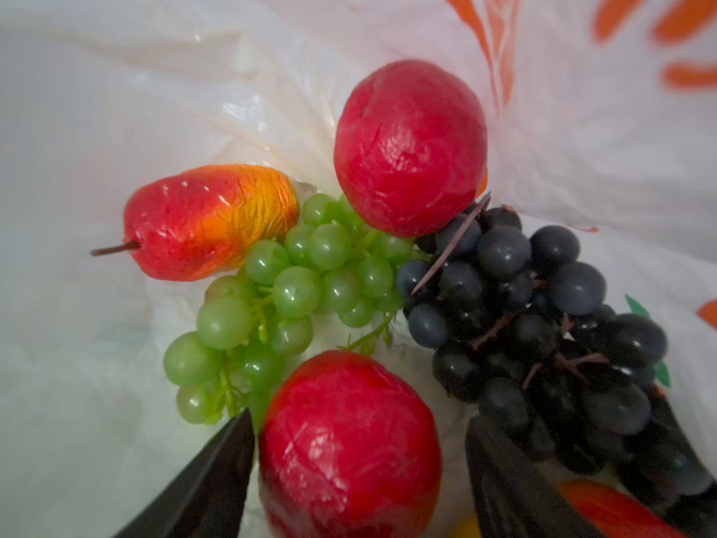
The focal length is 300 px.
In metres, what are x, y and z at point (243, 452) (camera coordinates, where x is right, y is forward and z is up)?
(-0.034, 0.090, -0.050)

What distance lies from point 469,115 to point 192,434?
0.507 feet

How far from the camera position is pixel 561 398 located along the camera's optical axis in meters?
0.118

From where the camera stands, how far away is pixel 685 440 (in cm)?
9.8

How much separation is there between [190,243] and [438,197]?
9.4 cm

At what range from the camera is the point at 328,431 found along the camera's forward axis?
0.076 meters

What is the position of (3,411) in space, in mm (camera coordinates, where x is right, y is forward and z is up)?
(-141, 121, -53)

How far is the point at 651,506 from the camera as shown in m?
0.105

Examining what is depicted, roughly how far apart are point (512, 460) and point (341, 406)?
0.044 metres

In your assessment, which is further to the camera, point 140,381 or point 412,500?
point 140,381

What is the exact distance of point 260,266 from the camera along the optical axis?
0.124 meters

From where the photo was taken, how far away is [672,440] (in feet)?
0.325

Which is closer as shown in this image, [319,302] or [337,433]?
[337,433]

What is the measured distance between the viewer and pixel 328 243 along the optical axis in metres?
0.122

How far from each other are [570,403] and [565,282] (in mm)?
44

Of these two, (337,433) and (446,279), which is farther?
(446,279)

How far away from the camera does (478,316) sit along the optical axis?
0.126 metres

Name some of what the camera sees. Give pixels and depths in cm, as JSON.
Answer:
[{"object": "red-yellow mango", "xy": [209, 220], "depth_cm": 11.8}, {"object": "glossy red apple", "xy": [348, 461], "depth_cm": 7.3}]
